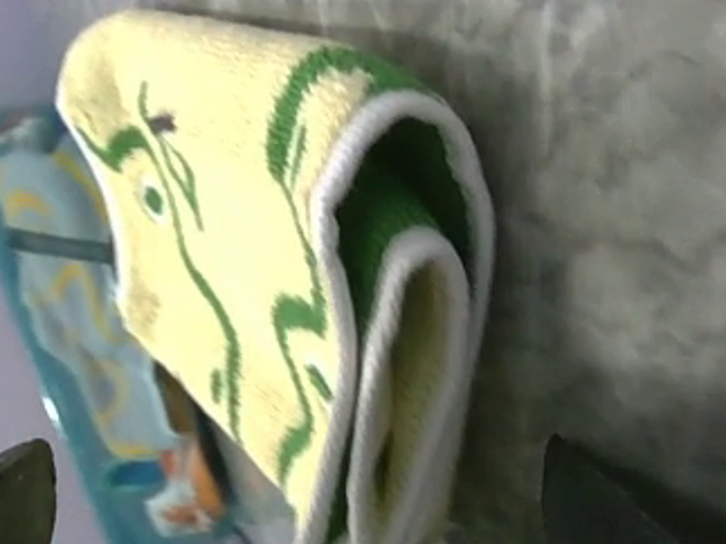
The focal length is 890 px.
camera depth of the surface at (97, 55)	11.4 inches
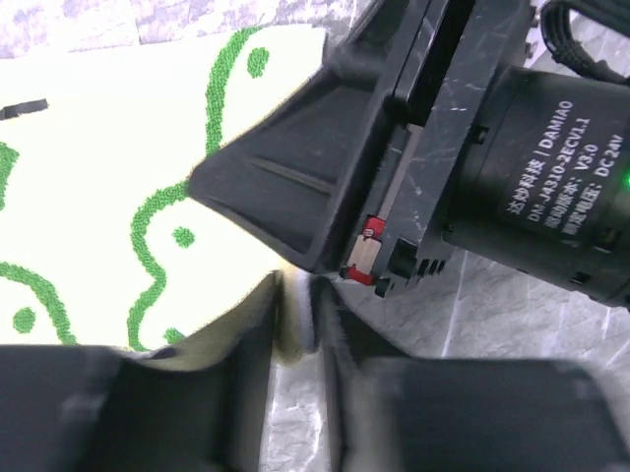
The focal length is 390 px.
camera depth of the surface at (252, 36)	6.7 inches
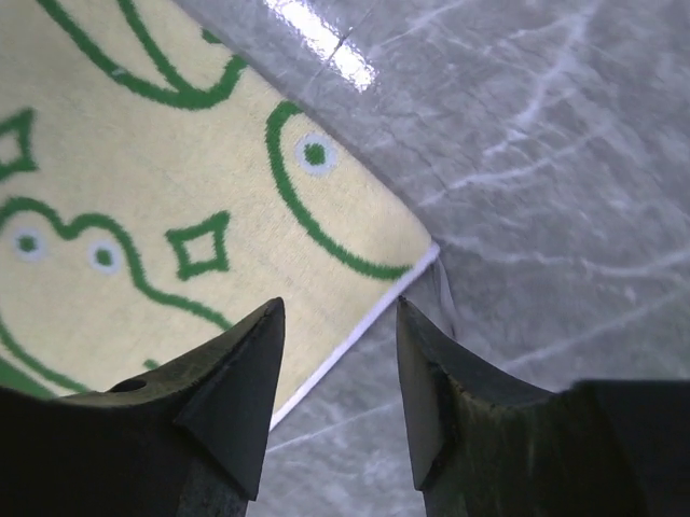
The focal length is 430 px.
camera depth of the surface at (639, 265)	8.6 inches
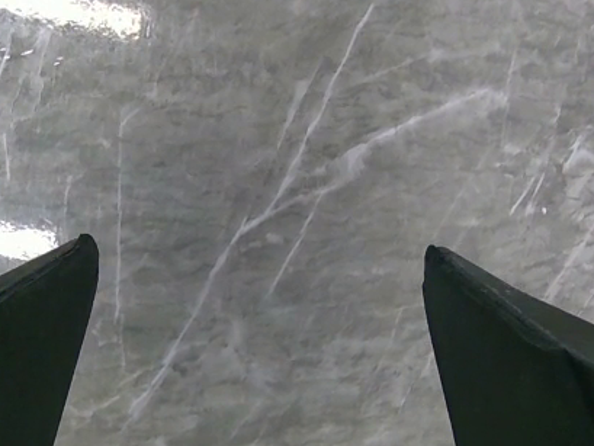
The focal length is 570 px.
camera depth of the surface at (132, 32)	9.4 inches
